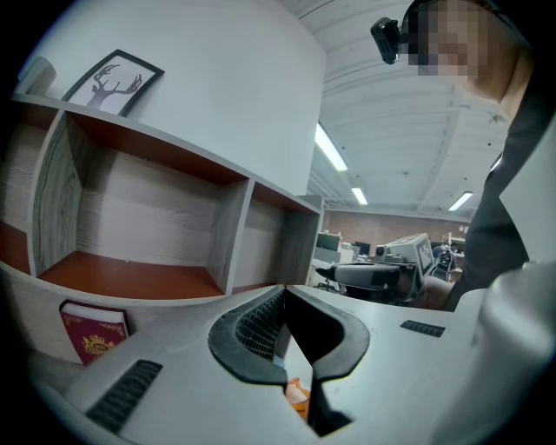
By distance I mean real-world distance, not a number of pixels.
distance from pixel (306, 176) to pixel (307, 293)? Answer: around 52.7 cm
Which object lies further away from the lens, pixel (220, 222) or pixel (289, 114)? Answer: pixel (289, 114)
in the picture how much farther away pixel (260, 277) is than pixel (307, 293) Answer: around 32.7 cm
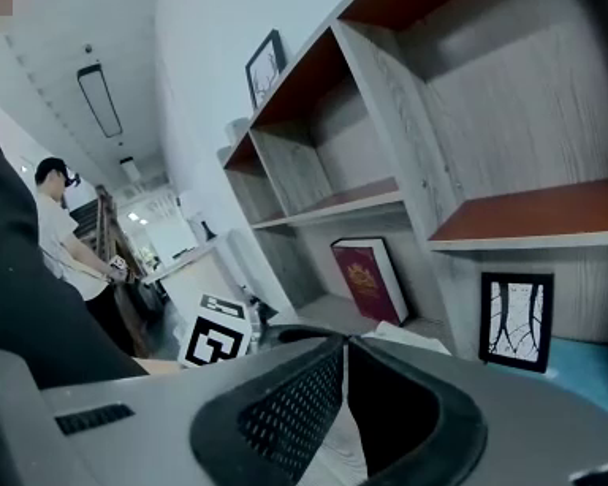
distance from pixel (333, 56) to pixel (330, 22)? Answer: around 8.5 cm
Which object lies further away from the lens, pixel (330, 140) or pixel (436, 195)? Answer: pixel (330, 140)
in the picture how much farther away pixel (151, 195) is than pixel (330, 22) Answer: around 409.2 cm
